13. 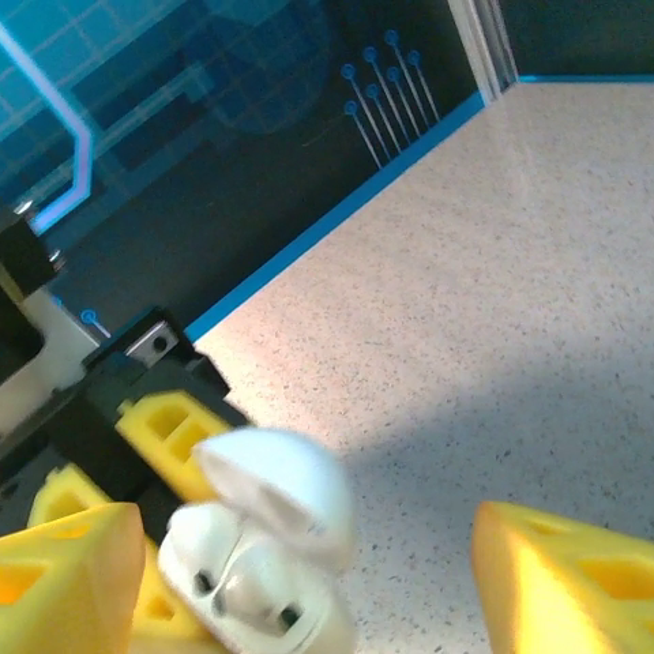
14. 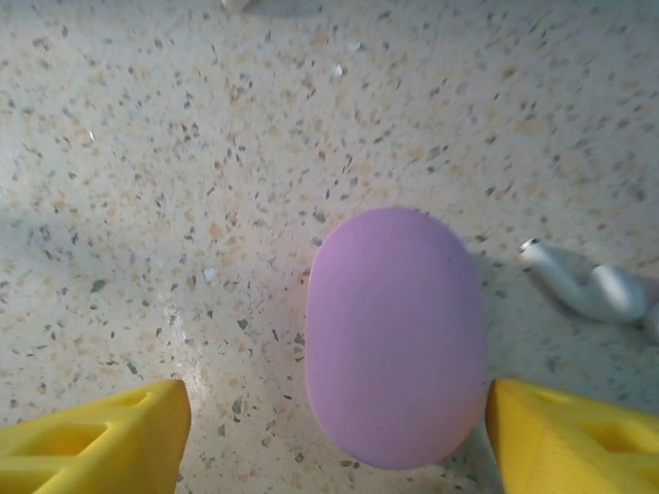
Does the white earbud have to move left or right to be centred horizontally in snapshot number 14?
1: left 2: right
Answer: 1
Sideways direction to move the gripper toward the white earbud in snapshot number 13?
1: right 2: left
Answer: 2
